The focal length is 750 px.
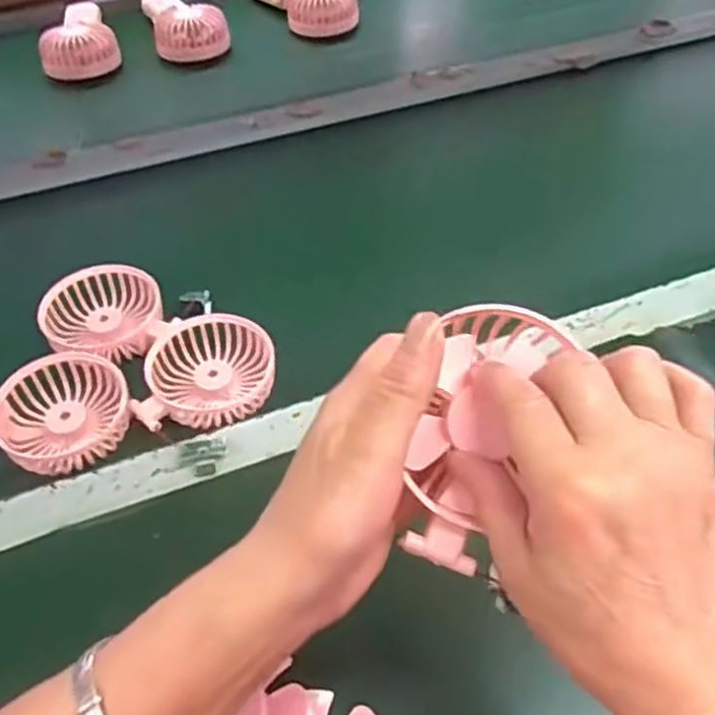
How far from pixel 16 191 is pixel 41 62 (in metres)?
0.244

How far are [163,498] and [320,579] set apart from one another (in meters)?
0.242

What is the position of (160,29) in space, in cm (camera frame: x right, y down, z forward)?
(-23.2, -38.6, 88.0)

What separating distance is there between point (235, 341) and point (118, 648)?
0.311 metres

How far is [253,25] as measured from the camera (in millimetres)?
957

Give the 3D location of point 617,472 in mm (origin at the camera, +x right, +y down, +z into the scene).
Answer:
(84, 37, 245)

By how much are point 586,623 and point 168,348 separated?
389mm

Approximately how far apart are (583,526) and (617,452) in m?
0.028

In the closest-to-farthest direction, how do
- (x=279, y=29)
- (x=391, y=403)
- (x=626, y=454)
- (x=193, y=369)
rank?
(x=626, y=454) < (x=391, y=403) < (x=193, y=369) < (x=279, y=29)

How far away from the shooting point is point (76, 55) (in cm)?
85.2

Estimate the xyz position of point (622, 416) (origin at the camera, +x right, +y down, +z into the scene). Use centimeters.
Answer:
(9.1, 2.0, 25.9)

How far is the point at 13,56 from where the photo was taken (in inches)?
34.39

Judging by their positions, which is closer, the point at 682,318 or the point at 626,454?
the point at 626,454

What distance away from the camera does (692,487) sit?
255mm

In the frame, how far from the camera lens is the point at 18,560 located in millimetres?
460

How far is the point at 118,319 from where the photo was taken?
584mm

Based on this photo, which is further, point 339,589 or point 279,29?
point 279,29

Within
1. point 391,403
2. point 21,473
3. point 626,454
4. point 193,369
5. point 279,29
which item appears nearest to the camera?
point 626,454

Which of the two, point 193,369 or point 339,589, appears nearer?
point 339,589

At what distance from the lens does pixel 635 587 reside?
239mm

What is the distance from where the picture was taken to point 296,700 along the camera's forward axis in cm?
38.9

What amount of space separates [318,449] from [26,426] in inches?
13.16

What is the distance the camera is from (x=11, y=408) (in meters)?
0.524
